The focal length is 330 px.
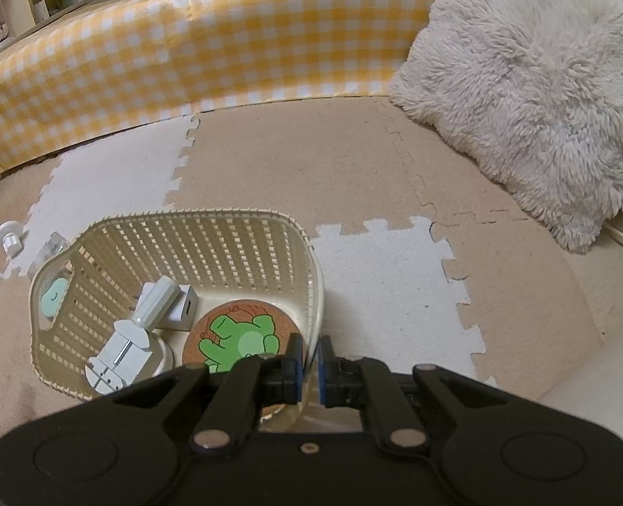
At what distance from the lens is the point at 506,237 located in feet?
1.03

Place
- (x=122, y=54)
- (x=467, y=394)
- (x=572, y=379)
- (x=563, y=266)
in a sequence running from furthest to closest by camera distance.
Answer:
(x=122, y=54)
(x=563, y=266)
(x=572, y=379)
(x=467, y=394)

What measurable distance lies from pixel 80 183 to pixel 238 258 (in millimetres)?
372

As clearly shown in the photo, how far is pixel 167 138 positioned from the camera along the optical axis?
1.535 feet

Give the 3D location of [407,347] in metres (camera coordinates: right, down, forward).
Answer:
(0.077, 0.076, 0.254)

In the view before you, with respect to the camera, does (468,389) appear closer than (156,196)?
Yes

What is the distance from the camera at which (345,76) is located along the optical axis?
0.48 m

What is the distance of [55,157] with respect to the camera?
1.630 ft

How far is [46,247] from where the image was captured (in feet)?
1.08

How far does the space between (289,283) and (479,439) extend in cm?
21.8

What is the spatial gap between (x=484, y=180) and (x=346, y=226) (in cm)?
19.1

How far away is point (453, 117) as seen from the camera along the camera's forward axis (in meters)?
0.36

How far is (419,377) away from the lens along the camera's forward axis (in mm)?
82

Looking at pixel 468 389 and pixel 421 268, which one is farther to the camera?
pixel 421 268

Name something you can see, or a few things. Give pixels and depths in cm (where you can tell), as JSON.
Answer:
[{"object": "basket", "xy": [315, 272]}, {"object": "frog coaster", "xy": [240, 337], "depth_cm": 25.5}, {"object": "small grey box", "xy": [182, 308], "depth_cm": 25.7}]

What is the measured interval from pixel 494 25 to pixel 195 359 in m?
0.44

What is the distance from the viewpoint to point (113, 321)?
0.845ft

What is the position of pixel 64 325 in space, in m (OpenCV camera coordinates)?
(-0.188, 0.054, 0.200)
